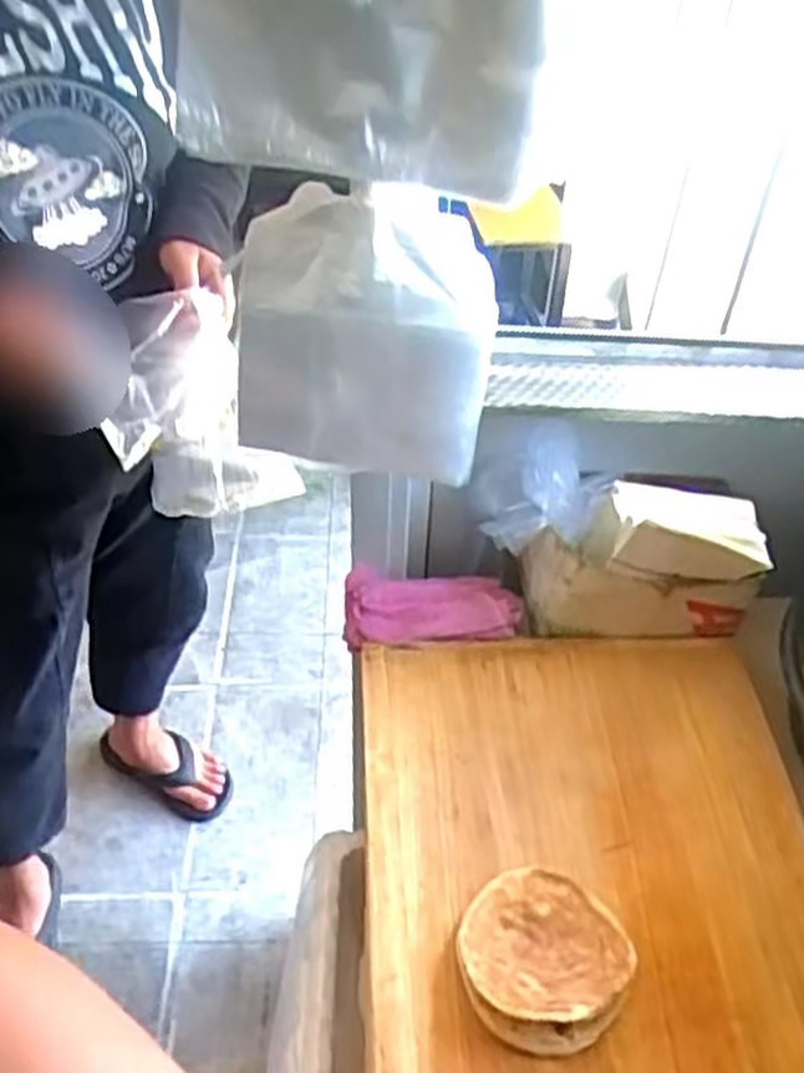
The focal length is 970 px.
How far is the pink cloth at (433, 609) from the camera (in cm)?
86.9
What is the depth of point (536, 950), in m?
0.613
